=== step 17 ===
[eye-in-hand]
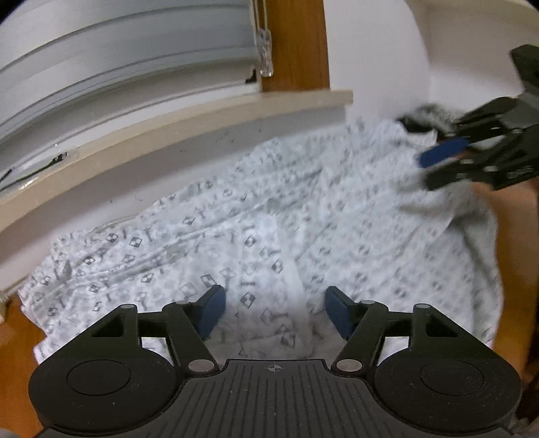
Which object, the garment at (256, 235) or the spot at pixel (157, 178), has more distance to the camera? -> The spot at pixel (157, 178).
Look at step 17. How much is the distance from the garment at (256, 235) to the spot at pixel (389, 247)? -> 126mm.
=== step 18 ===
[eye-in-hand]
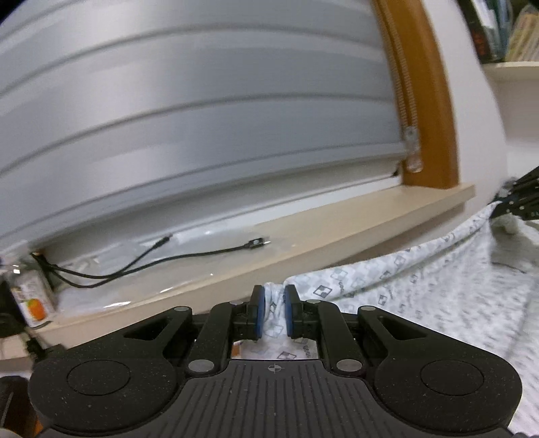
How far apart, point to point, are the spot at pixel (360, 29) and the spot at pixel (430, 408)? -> 541mm.
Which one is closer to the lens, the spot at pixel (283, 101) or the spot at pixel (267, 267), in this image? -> The spot at pixel (267, 267).
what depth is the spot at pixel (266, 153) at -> 334mm.
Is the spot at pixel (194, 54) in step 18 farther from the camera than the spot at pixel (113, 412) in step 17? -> Yep.
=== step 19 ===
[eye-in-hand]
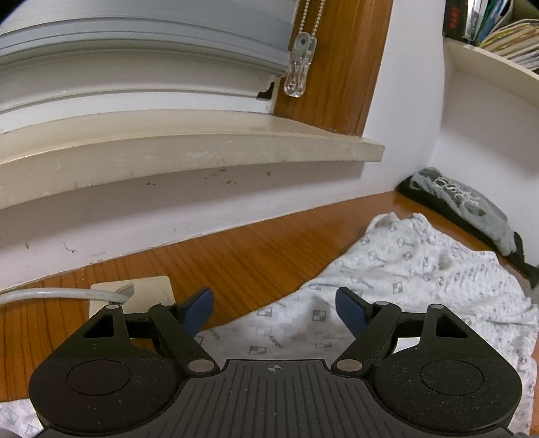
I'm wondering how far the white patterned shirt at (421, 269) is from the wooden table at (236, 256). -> 185mm.
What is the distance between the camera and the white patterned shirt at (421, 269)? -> 221mm.
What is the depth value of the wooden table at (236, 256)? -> 235mm.
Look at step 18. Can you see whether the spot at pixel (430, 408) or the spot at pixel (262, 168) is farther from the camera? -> The spot at pixel (262, 168).
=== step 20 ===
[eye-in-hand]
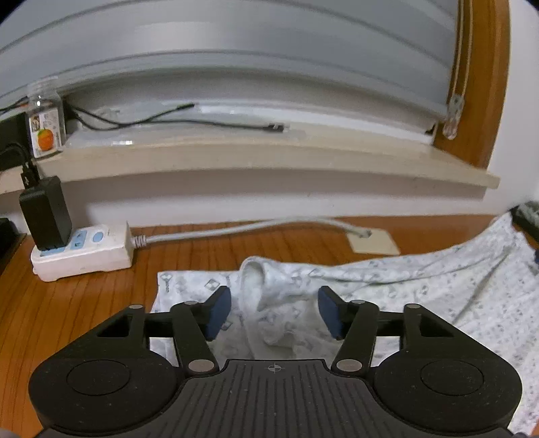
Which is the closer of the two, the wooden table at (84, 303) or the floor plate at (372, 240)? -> The wooden table.
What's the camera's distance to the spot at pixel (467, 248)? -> 297mm.
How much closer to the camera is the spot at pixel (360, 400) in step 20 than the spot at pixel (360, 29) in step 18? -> 303mm.
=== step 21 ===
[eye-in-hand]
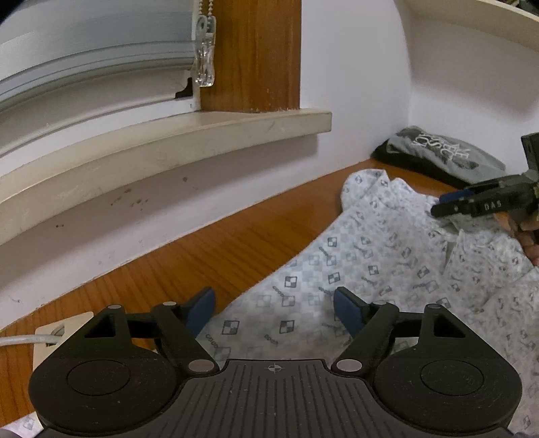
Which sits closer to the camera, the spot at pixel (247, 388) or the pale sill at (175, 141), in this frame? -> The spot at pixel (247, 388).
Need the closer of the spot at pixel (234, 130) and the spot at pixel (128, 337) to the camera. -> The spot at pixel (128, 337).
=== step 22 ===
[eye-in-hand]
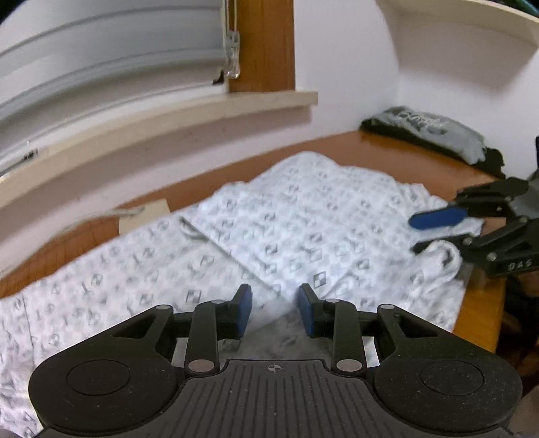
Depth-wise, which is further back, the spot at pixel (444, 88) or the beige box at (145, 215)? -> The spot at pixel (444, 88).
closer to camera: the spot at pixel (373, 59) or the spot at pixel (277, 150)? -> The spot at pixel (277, 150).
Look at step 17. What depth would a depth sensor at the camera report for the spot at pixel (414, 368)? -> 53mm.
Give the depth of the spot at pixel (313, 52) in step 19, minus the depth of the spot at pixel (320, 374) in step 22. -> 198mm.
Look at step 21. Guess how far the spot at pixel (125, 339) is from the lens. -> 67mm.
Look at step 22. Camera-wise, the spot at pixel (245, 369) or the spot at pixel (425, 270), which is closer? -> The spot at pixel (245, 369).
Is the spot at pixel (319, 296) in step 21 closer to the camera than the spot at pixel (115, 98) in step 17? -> Yep.
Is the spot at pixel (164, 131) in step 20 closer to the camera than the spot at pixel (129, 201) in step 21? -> Nope.
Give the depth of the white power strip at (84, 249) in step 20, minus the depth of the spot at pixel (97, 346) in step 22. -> 137mm.
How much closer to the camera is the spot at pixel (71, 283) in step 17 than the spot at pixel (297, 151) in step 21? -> 162mm.
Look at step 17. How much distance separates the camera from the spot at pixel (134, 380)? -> 49mm.
